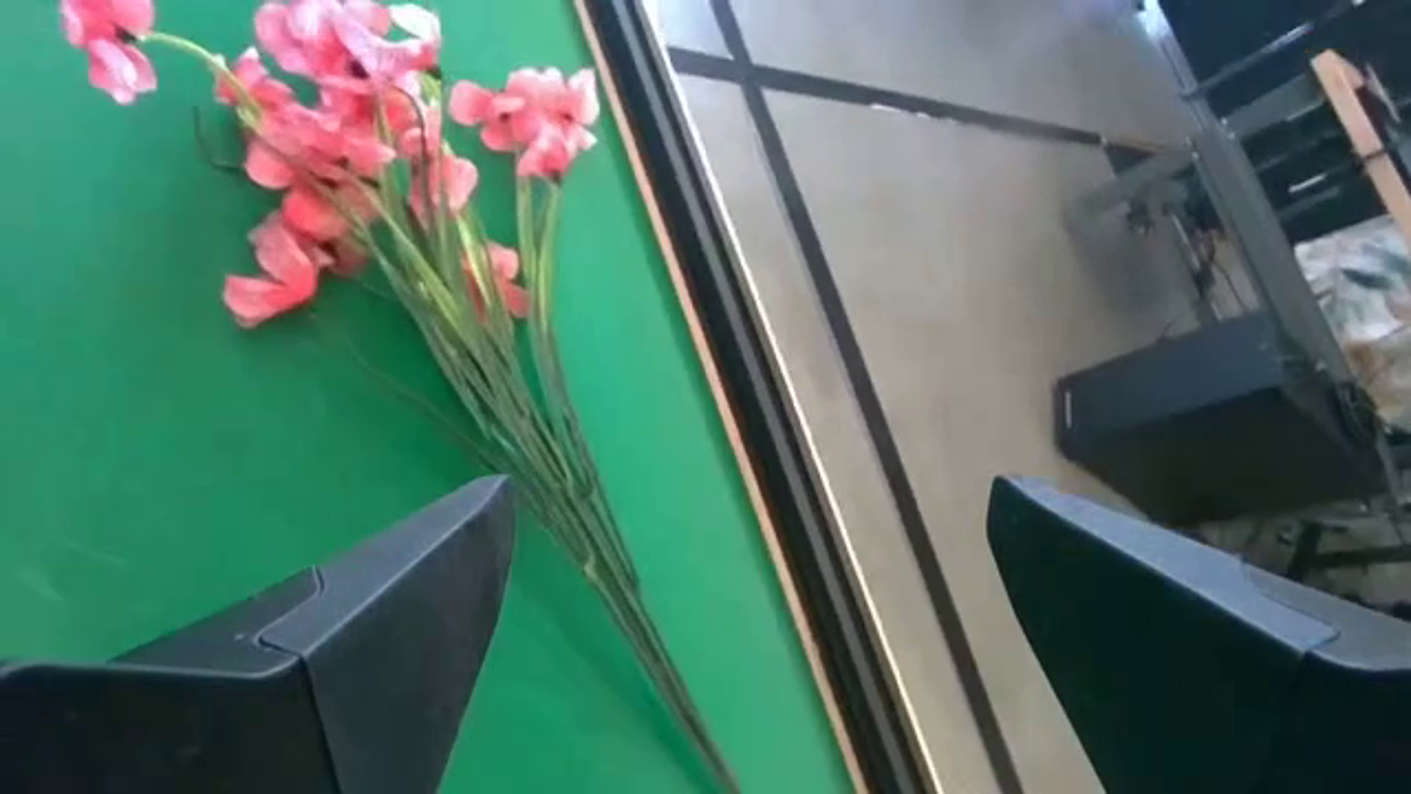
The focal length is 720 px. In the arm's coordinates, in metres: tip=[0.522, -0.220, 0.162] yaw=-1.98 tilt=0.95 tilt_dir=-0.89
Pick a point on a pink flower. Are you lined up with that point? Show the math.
Pink flower: pixel (292, 261)
Spot straight below the gripper: (467, 628)
Gap right in the picture: about -0.074 m
Gap up in the picture: about 0.099 m
Picture right, in the arm's axes = (cos(yaw), sin(yaw)) = (cos(-1.98), sin(-1.98)) = (-0.398, -0.917)
Picture up, in the arm's axes = (-sin(yaw), cos(yaw)) = (0.917, -0.398)
Move = gap right * picture right + gap up * picture up = -0.074 * (-0.398, -0.917) + 0.099 * (0.917, -0.398) = (0.120, 0.028) m
Target = tip + move = (0.522, -0.220) + (0.120, 0.028) = (0.642, -0.192) m
Distance to move = sqrt(0.120^2 + 0.028^2) = 0.123 m
Lined up (within 0.02 m)? 0.123 >= 0.02, so no
